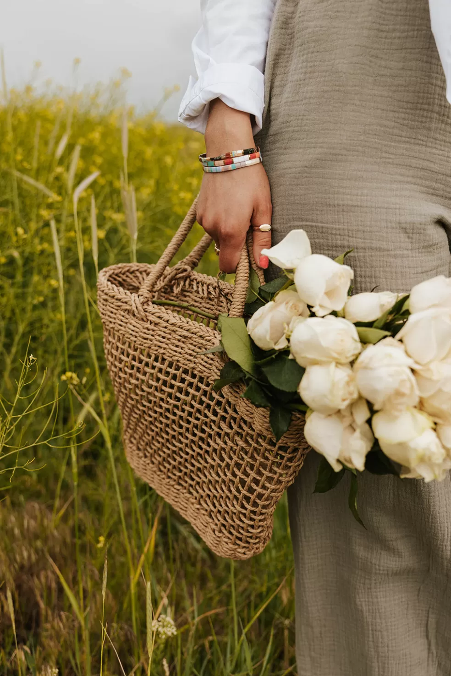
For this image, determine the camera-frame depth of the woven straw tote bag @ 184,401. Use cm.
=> About 88.6 cm
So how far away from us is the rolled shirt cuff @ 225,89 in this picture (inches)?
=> About 32.4 in
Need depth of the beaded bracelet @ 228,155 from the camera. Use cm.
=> About 83.5 cm
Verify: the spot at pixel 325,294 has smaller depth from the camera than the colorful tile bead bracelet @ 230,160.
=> Yes
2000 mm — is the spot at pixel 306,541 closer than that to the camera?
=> Yes
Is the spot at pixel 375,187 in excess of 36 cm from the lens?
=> Yes
